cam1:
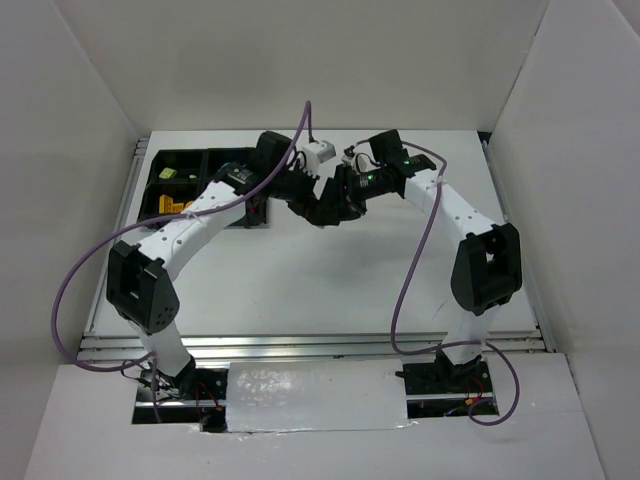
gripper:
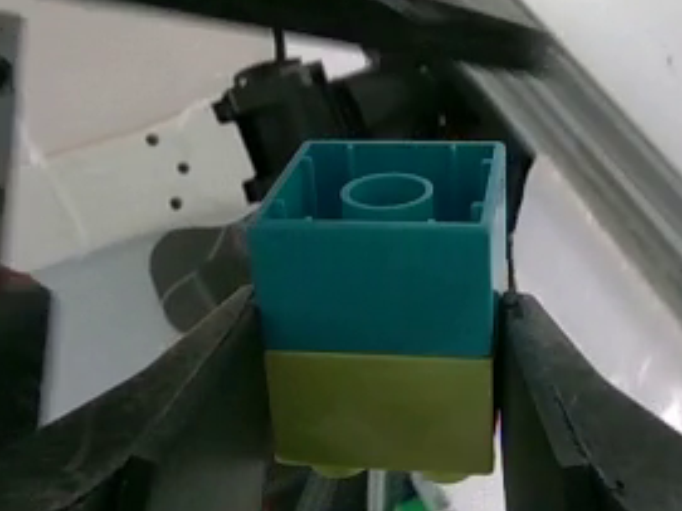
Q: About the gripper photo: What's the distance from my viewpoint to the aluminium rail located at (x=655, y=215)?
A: 47.5 cm
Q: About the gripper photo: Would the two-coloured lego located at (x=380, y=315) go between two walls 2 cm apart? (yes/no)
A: No
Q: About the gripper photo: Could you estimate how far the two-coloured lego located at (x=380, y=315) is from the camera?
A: 13.0 cm
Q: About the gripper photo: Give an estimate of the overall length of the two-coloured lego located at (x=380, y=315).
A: 4.8 cm
